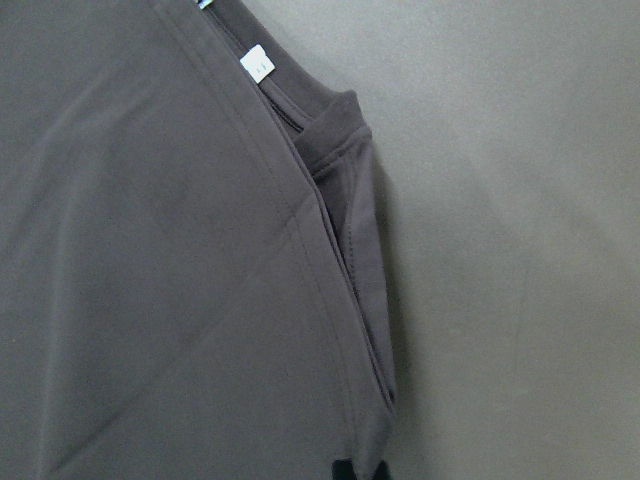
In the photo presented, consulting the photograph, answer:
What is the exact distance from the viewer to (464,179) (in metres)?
0.20

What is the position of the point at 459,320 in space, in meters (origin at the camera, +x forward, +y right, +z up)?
(0.201, 0.060, -0.036)

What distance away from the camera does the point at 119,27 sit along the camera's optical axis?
0.880 feet

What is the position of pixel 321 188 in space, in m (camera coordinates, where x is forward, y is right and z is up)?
(0.220, 0.000, 0.024)

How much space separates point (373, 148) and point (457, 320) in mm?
87

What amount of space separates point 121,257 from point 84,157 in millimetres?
64

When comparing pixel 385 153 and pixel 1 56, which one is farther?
pixel 1 56

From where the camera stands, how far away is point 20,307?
0.28 meters

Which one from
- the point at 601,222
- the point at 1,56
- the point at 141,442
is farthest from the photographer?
the point at 1,56

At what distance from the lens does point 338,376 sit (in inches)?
8.12

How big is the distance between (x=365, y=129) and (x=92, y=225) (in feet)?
0.54

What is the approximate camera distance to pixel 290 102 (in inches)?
9.04

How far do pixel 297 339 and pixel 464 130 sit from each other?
0.12 metres

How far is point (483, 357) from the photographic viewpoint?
7.75 inches

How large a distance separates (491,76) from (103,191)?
0.21 metres

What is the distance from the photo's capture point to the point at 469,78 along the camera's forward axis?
207mm

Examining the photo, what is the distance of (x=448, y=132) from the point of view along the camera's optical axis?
208mm

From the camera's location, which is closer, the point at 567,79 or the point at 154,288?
the point at 567,79

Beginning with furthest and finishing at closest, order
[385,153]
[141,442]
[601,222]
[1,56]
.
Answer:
[1,56], [141,442], [385,153], [601,222]

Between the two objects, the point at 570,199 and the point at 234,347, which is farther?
the point at 234,347

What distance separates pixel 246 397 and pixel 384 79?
0.17 meters

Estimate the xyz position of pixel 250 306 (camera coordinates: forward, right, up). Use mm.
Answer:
(228, -35, -34)

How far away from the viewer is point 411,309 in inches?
8.13
